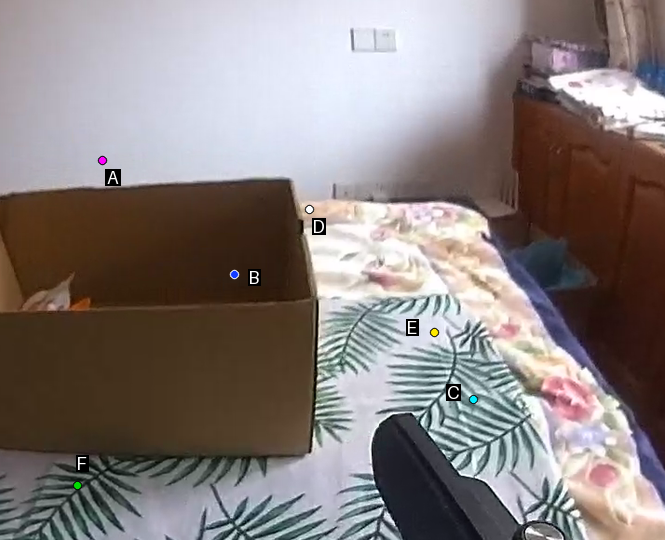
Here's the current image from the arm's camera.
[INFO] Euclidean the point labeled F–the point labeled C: 0.298 m
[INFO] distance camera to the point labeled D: 1.501 m
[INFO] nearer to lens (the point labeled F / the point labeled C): The point labeled F
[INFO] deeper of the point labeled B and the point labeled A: The point labeled A
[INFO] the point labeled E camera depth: 0.524 m
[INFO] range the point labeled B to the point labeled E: 0.202 m
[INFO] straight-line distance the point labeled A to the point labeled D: 1.063 m
